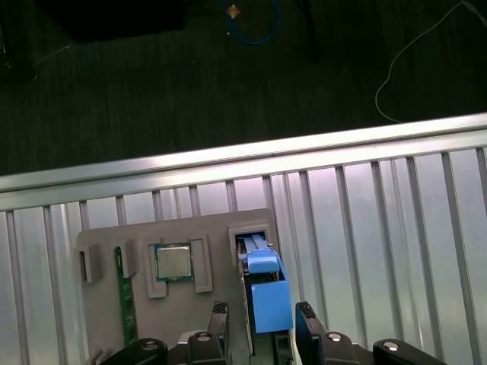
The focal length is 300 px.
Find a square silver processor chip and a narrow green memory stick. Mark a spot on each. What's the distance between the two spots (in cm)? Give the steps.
Square silver processor chip: pixel (173, 258), depth ≈ 29.8 cm
Narrow green memory stick: pixel (125, 293), depth ≈ 29.3 cm
Gap across the image ≈ 5.6 cm
Depth gap = 29.8 − 29.3 = 0.5 cm
Distance = √(gap across the image² + depth gap²) = √(5.6² + 0.5²) = 5.6 cm
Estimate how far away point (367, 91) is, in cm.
114.6
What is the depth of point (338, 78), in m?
1.144
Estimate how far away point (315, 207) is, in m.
0.322
